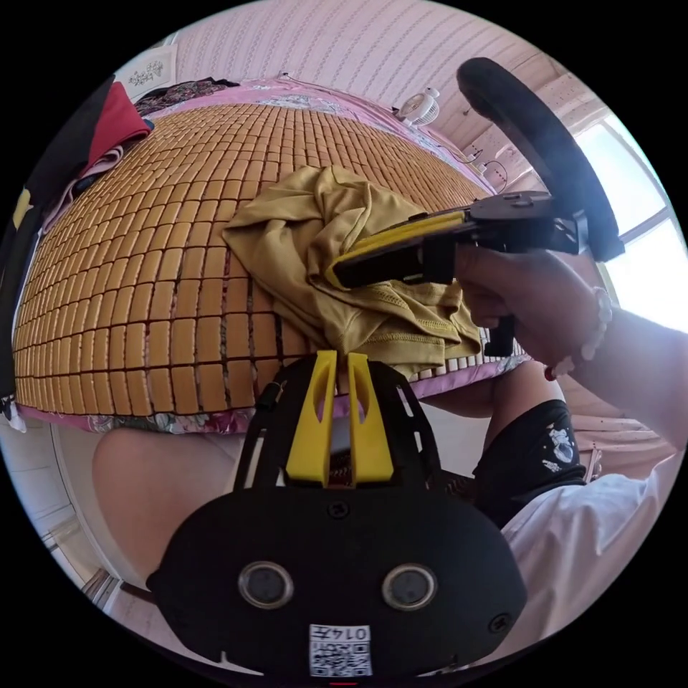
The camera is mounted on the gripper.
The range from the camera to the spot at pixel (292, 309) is seven inches.
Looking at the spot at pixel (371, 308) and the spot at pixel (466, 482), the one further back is the spot at pixel (466, 482).
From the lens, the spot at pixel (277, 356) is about seven inches away.
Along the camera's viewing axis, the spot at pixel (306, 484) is two inches out.
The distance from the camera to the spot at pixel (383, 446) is three inches.
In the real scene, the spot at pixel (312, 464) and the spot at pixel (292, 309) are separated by six inches, point to point.
